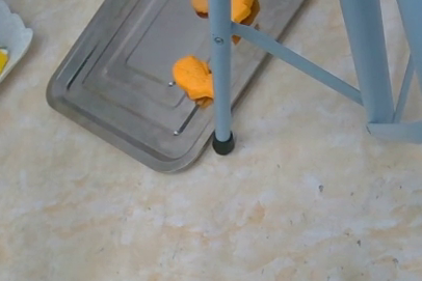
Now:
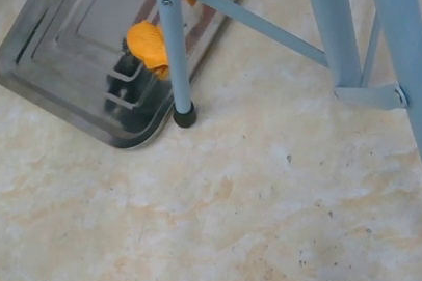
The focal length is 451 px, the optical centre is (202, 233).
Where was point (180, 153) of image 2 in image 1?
[216, 179]
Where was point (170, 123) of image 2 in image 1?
[209, 150]
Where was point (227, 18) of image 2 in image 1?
[268, 55]
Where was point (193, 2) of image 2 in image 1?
[237, 40]
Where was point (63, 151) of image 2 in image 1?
[106, 172]
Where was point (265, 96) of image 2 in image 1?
[300, 130]
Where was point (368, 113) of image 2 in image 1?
[399, 149]
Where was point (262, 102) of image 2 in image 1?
[297, 134]
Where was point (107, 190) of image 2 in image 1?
[145, 209]
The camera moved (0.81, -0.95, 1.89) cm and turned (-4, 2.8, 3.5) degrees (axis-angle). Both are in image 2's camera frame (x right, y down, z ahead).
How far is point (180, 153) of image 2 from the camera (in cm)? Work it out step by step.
Match in image 1: (216, 179)
Lens distortion: small
With the camera's turn undone = (216, 179) rotated by (4, -2.8, -3.5) degrees = (190, 147)
Parallax in x = 190 − 180 = 10 px
Pixels from centre = 190 − 202 = -12 px
Depth = (focal length × move right − pixels from centre × move ahead) ÷ parallax = (451 × 0.81 − (-12) × 1.89) ÷ 10 = (365.31 − (-22.68)) ÷ 10 = 387.99 ÷ 10 = 38.8 cm
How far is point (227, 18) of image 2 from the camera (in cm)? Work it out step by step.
Match in image 1: (268, 55)
Lens distortion: small
With the camera's turn undone = (268, 55) rotated by (4, -2.8, -3.5) degrees = (235, 15)
Parallax in x = 235 − 227 = 8 px, too small to triangulate
Depth ≈ 39.9 cm
